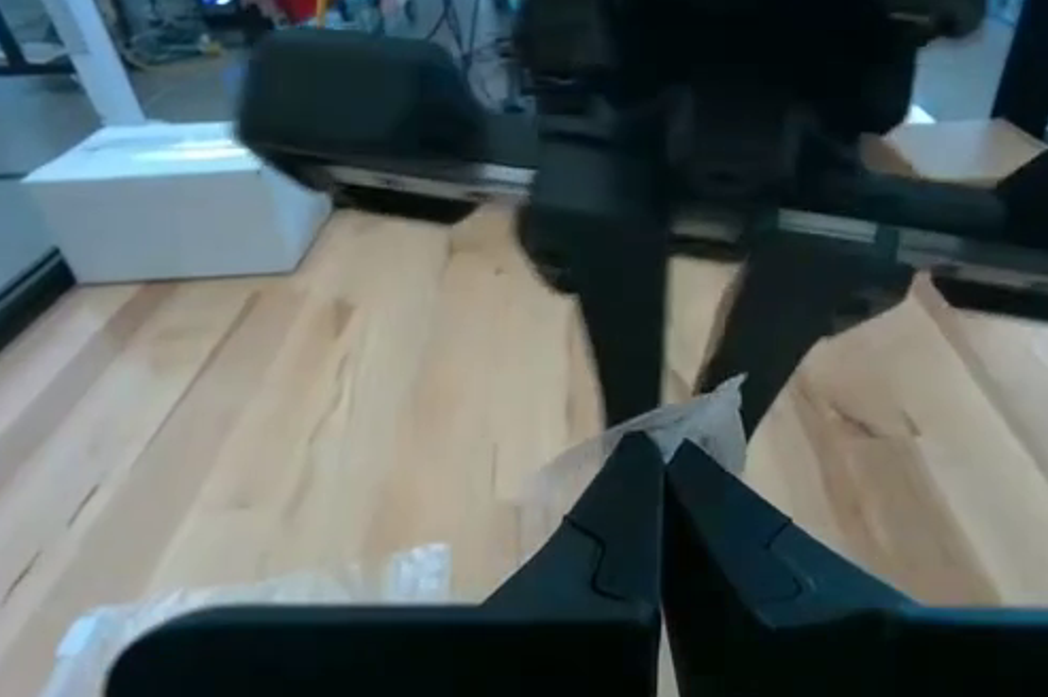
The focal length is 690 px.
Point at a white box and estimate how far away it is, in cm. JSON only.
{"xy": [166, 205], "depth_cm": 45.6}
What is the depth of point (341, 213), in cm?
56.6
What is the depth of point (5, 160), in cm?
272.2
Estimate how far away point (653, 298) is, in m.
0.131
